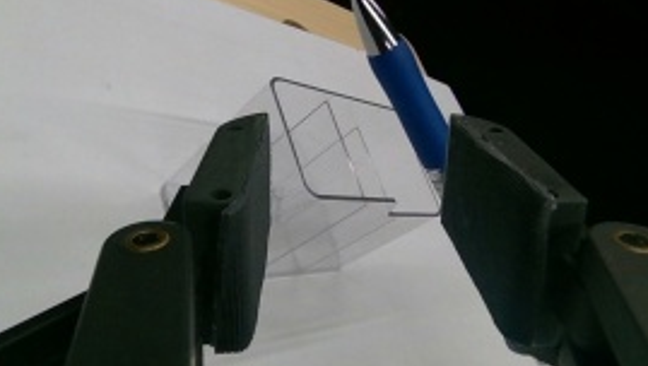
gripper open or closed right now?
It's open, with the fingers spread apart.
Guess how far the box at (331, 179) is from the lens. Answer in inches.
10.4 inches
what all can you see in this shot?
A clear plastic container, a pen, a white surface, a bit of light wood and two dark gripper fingers.
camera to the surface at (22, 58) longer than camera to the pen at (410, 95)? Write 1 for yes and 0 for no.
1
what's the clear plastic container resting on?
the white surface
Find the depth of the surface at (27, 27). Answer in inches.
11.1 inches
